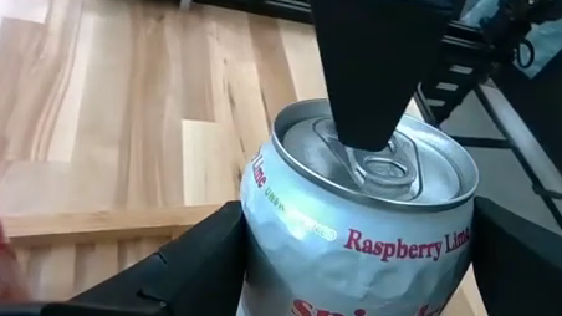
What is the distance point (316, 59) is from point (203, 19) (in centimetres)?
15.5

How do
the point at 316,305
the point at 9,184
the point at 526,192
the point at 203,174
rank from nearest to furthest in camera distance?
the point at 316,305 < the point at 9,184 < the point at 203,174 < the point at 526,192

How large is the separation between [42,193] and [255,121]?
0.664 feet

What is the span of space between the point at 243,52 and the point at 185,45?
69 mm

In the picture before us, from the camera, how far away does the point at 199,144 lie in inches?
15.56

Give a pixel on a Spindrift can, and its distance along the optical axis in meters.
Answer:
[354, 233], 0.084 meters

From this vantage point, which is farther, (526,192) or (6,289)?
(526,192)

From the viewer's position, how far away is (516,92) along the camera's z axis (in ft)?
6.358

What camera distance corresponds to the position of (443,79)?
734 millimetres

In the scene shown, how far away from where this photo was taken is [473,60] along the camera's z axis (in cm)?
69.5

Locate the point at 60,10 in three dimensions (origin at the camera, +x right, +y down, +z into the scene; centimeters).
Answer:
(-23.2, -15.7, 44.6)

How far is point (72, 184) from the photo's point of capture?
0.333 meters

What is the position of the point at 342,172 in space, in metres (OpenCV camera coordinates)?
(0.015, 0.003, 0.094)

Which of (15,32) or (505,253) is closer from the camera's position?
(505,253)

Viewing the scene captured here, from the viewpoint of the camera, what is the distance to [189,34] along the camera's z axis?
491 millimetres

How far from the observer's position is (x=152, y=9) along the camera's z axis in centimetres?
49.5

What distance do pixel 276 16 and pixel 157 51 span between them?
0.198m

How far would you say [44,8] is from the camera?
1.444 feet
